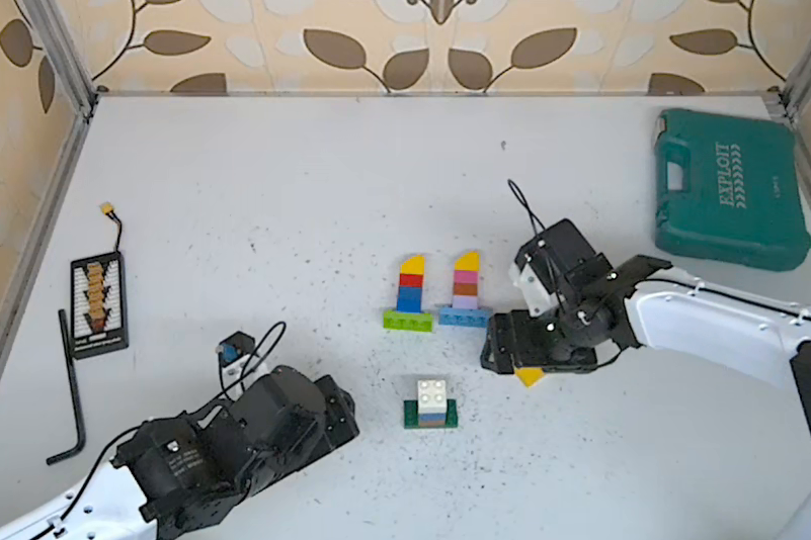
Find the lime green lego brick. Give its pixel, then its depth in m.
(392, 321), 0.957 m
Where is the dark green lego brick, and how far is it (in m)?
(452, 419), 0.884 m
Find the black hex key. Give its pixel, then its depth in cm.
(68, 353), 94.1 cm
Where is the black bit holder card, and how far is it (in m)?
(97, 286), 0.991 m
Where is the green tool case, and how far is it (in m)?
(728, 187), 1.040 m
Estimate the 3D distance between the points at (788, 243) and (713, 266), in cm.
10.0
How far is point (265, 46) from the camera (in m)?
1.187
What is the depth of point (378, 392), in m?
0.914
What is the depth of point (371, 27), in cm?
115.7
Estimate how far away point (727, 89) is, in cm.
124.3
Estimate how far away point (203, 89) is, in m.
1.228
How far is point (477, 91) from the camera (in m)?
1.259
